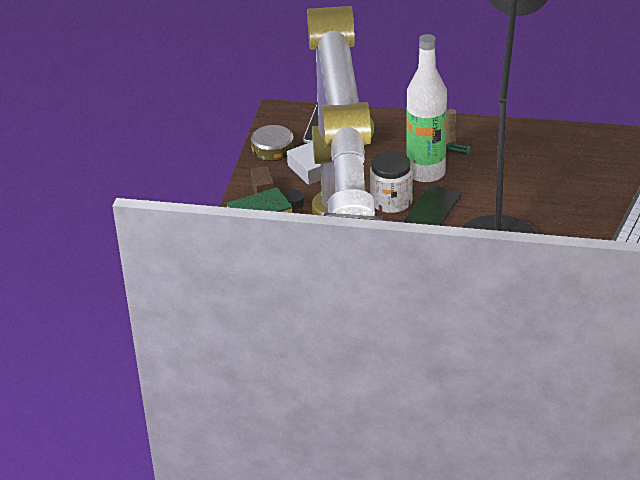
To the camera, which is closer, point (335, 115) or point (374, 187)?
point (335, 115)

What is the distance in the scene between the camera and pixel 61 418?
3746 mm

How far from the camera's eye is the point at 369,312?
2259mm

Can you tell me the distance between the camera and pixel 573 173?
288.8 centimetres

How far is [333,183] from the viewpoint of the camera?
2731mm

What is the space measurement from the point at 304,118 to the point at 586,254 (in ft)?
3.547

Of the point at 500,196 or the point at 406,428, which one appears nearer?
the point at 406,428

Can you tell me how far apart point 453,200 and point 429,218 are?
7.3 cm

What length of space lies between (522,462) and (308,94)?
2646mm

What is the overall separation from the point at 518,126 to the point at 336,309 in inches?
35.85

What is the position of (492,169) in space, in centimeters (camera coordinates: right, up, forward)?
(34.0, 13.9, 290.9)

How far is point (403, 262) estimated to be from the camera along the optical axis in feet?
7.167

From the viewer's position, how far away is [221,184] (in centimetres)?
450.6

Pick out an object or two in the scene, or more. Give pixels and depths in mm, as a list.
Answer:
- cylinder (450, 126): 2945 mm
- phone (433, 206): 2808 mm

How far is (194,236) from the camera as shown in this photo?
2.229 metres

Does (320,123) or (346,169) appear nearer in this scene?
(346,169)

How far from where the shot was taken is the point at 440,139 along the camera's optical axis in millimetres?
2833

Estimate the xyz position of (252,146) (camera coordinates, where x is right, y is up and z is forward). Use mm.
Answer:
(-135, 188, 2964)
